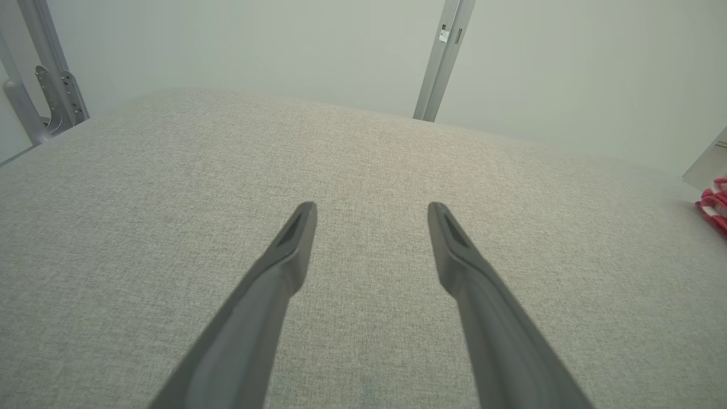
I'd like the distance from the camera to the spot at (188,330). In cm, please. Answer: 16.1
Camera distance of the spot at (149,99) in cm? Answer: 39.8
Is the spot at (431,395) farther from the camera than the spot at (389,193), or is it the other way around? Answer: spot at (389,193)
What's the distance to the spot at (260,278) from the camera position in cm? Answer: 7.3
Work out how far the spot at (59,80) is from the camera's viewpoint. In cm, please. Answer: 72.0
